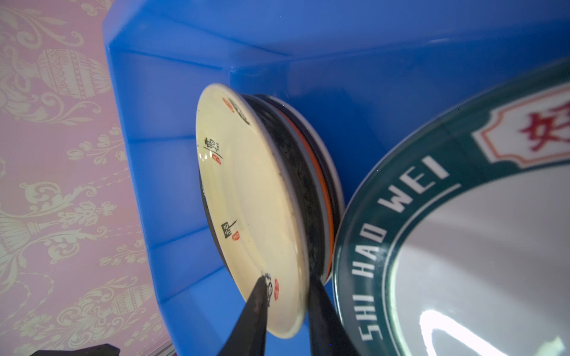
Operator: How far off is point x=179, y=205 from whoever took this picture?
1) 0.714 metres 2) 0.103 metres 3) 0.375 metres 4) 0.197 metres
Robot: 4
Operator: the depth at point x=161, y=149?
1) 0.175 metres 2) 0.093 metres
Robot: 1
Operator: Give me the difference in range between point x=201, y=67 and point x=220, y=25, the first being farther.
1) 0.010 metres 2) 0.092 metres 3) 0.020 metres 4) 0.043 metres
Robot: 2
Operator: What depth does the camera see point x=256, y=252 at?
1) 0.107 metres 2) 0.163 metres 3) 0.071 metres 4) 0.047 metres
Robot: 2
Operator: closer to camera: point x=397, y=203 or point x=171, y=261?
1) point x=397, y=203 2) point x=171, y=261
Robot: 1
